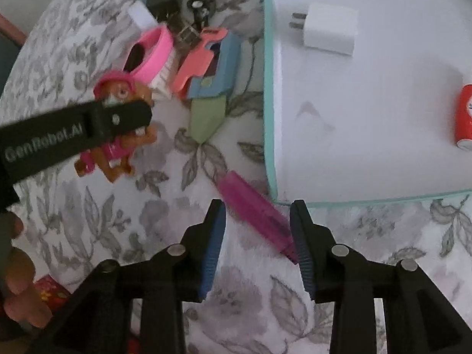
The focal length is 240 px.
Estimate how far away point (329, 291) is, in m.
0.06
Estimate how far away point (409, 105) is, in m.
0.16
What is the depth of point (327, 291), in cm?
6.4
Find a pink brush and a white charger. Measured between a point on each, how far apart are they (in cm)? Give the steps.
Pink brush: at (251, 207), depth ≈ 15.8 cm
White charger: at (330, 26), depth ≈ 15.9 cm
Offset in the image plane ≈ 14.8 cm
Depth offset = 15.9 - 15.8 = 0.1 cm
Straight-line distance = √(offset in the image plane² + depth offset²) = √(14.8² + 0.1²) = 14.8 cm
